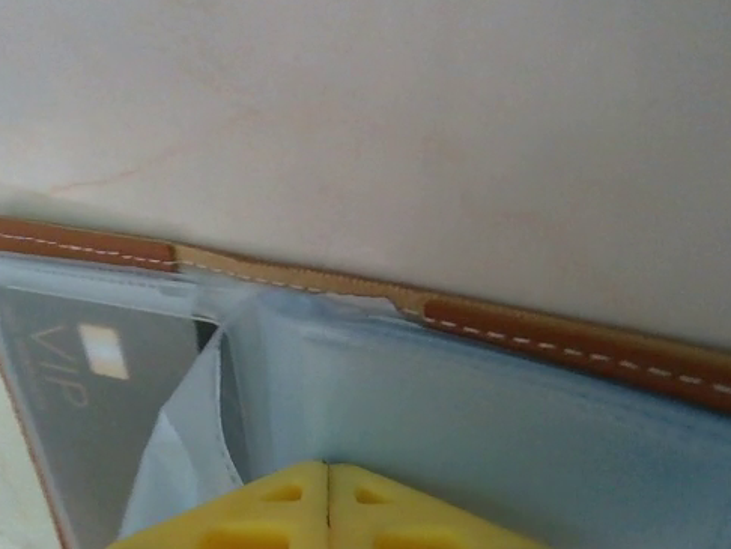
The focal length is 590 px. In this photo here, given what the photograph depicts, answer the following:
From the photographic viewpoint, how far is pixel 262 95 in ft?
0.261

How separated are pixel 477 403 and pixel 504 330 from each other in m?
0.012

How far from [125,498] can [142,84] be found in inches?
3.80

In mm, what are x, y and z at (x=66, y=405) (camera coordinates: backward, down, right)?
(-126, 29, -66)

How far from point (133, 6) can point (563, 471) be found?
8.8cm

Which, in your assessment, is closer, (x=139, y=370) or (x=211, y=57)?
(x=211, y=57)

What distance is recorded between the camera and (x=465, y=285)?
7.8 centimetres

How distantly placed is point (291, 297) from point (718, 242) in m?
0.055

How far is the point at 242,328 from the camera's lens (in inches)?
3.72

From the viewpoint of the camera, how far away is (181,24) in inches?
3.18

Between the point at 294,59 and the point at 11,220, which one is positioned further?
the point at 11,220

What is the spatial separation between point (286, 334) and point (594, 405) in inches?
1.74

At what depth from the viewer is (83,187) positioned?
10.3 cm

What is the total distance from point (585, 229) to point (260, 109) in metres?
0.045

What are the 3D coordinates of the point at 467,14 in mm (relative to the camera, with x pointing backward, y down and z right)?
(-65, -28, 11)

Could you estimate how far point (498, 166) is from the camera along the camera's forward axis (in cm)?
7.0

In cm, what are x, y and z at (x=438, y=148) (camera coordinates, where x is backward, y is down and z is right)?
(-7.2, -1.5, 0.9)

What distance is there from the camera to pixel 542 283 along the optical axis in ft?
0.241

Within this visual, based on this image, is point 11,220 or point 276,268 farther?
point 11,220

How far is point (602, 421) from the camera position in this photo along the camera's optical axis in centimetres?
7.5

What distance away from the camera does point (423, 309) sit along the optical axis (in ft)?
0.266
